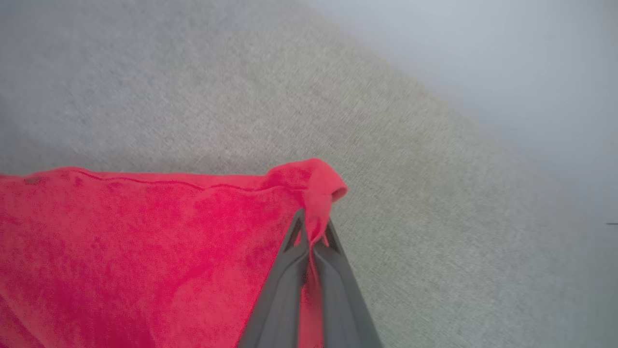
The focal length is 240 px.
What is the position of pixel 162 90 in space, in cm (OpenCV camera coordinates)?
(-11.8, -6.7, 19.0)

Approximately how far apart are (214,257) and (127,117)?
132 mm

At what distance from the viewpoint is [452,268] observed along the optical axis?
0.18m

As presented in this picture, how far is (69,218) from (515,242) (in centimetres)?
33.6

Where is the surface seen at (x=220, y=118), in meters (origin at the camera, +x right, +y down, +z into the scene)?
(-0.070, -0.043, 0.188)

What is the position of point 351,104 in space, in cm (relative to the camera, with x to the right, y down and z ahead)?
(3.6, -5.8, 20.1)

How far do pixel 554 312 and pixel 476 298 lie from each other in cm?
7.6

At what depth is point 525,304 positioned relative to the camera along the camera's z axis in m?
0.18

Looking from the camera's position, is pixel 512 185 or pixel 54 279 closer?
pixel 54 279

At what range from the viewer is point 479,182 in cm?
19.8

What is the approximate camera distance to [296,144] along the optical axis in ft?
0.61

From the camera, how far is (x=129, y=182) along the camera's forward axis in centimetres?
16.1

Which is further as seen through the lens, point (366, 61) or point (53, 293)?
point (366, 61)

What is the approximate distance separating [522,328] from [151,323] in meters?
0.27

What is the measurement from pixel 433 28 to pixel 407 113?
15.1 cm

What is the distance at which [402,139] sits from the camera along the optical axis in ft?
0.65

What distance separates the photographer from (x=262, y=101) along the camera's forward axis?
19.4 centimetres

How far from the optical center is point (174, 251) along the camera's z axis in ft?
0.51

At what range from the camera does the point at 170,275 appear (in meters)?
0.15
